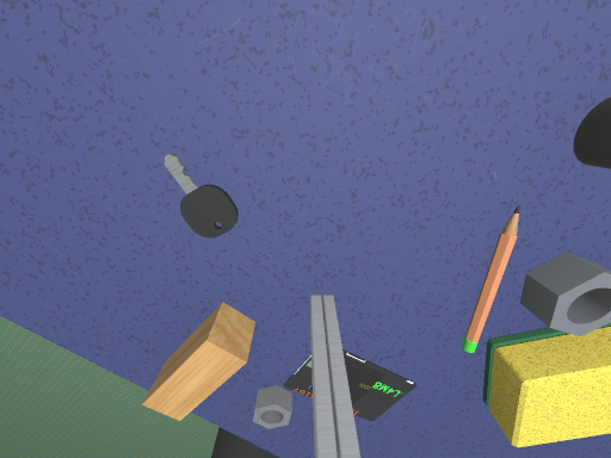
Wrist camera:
camera depth of the nut at pixel (562,288) (millimetres):
129
range to the card at pixel (364,384) (millimetres):
183
the card at pixel (364,384)–the block at pixel (202,363) distance (millimetres):
120
depth reading for the surface at (104,339) (millimetres):
159
the surface at (202,323) z distance from camera (millimetres):
154
